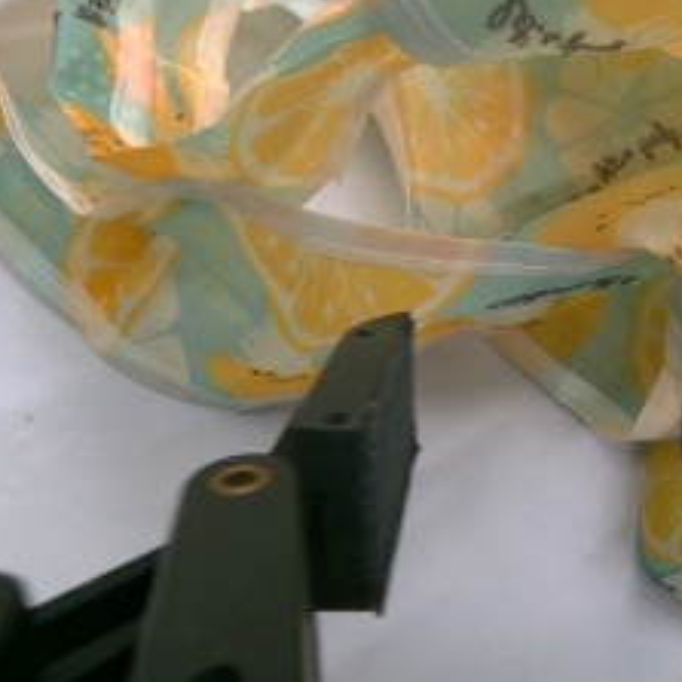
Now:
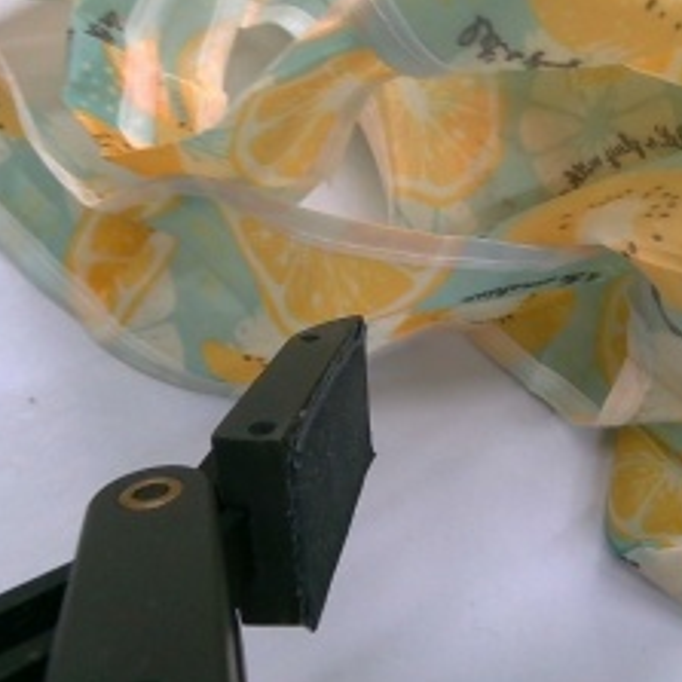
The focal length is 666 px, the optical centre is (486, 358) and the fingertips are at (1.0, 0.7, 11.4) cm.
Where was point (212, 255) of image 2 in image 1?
[217, 261]
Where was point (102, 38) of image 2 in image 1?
[93, 22]
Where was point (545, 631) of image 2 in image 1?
[576, 660]
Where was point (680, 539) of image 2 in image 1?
out of view
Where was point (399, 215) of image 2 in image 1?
[417, 214]
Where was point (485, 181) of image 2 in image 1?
[508, 175]
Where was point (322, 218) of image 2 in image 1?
[332, 222]
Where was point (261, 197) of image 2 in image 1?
[266, 199]
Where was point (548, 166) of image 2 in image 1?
[577, 159]
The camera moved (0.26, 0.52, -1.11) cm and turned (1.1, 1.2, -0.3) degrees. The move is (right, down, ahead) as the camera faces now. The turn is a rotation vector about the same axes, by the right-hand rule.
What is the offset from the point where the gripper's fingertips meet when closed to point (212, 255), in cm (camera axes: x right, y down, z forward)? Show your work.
Match in image 1: (217, 261)
Lens distortion: small
Corrected for the turn = (217, 261) rotated by (-1.1, -1.2, 0.3) degrees = (202, 272)
Parallax in y = 272 - 255 = 17 px
Pixels from centre = 272 - 358 = -86 px
Depth = (focal length * move down - pixels from centre * move ahead) / parallax = (666 * 0.52 - (-86) * (-1.11)) / 17 = (346.32 - 95.46) / 17 = 250.86 / 17 = 14.8 cm
Right of the camera = (x - centre x) * depth / focal length = (212 - 486) * 14.8 / 666 = -6.1 cm
Down from the camera = (y - centre y) * depth / focal length = (255 - 358) * 14.8 / 666 = -2.3 cm
From the fingertips = (right, down, depth) - fingertips = (-6.1, -2.3, 14.8) - (1.0, 0.7, 11.4) = (-7.1, -3.0, 3.4) cm
Between the fingers? no
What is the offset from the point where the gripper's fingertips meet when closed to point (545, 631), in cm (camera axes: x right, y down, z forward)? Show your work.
Match in image 1: (576, 660)
Lens distortion: small
Corrected for the turn = (576, 660) rotated by (-1.1, -1.2, 0.3) degrees = (561, 675)
Parallax in y = 675 - 631 = 44 px
Pixels from centre = 675 - 358 = 317 px
Depth = (focal length * move down - pixels from centre * move ahead) / parallax = (666 * 0.52 - 317 * (-1.11)) / 44 = (346.32 - (-351.87)) / 44 = 698.19 / 44 = 15.9 cm
Right of the camera = (x - centre x) * depth / focal length = (545 - 486) * 15.9 / 666 = 1.4 cm
Down from the camera = (y - centre y) * depth / focal length = (631 - 358) * 15.9 / 666 = 6.5 cm
From the fingertips = (right, down, depth) - fingertips = (1.4, 6.5, 15.9) - (1.0, 0.7, 11.4) = (0.4, 5.8, 4.5) cm
Between the fingers? no
